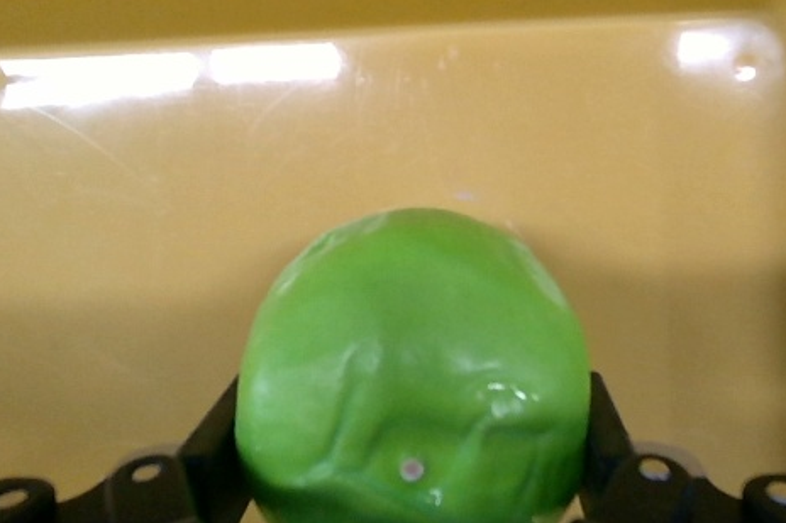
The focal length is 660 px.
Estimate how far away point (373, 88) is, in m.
0.186
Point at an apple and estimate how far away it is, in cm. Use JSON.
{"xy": [412, 390], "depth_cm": 11.8}
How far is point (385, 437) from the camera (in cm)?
11.6
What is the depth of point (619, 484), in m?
0.107
